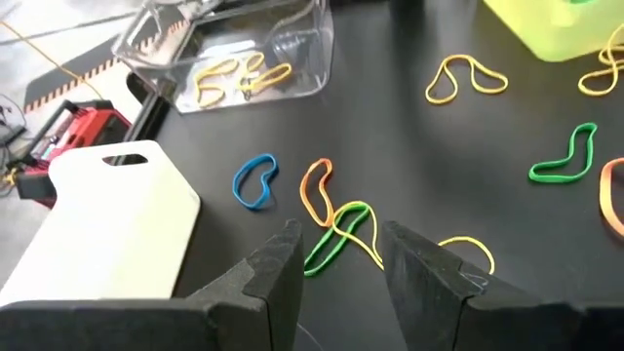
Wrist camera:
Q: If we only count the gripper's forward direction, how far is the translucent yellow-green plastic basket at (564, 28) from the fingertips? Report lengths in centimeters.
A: 22.2 centimeters.
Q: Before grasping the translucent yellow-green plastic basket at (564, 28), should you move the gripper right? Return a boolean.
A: True
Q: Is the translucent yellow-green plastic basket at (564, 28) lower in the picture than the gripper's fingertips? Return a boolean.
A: False.
